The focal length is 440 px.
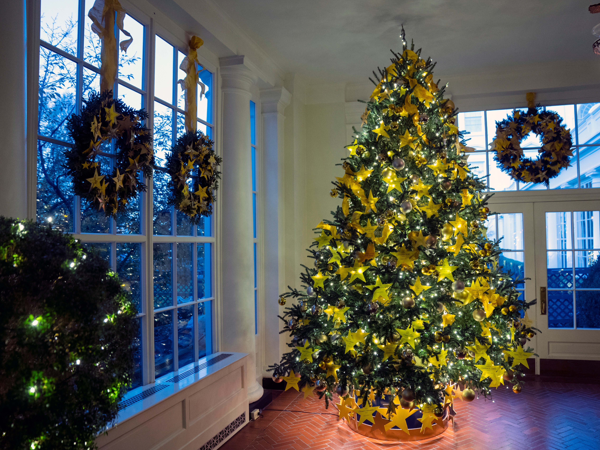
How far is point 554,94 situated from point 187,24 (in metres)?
4.07

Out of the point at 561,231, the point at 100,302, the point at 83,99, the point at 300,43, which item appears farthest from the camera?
the point at 561,231

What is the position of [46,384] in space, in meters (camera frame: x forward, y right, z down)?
(1.20, -0.68, 0.43)

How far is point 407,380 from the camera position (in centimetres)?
288

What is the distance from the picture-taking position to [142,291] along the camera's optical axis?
9.68 feet

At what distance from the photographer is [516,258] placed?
4994mm

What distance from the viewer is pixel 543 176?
16.0 feet

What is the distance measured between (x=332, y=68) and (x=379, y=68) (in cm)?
52

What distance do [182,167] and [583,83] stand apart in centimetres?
436

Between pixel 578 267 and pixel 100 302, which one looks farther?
pixel 578 267

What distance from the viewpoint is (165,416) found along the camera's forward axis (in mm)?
2692

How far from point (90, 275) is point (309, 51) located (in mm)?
3570

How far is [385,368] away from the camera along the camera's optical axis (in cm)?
293

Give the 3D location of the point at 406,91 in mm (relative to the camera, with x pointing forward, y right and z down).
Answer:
(3252, 795, -992)

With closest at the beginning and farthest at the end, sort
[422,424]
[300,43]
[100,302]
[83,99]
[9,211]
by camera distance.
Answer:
[100,302] → [9,211] → [83,99] → [422,424] → [300,43]

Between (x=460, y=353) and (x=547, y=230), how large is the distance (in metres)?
2.78

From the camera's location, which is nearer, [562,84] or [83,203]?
[83,203]

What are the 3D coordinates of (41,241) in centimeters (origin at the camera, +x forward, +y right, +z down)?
(134, -78, 5)

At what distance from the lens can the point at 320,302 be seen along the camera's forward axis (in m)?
3.22

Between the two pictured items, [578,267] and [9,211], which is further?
[578,267]

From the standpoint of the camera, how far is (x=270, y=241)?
4.76 metres

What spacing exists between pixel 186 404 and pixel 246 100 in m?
2.56

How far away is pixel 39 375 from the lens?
120 centimetres
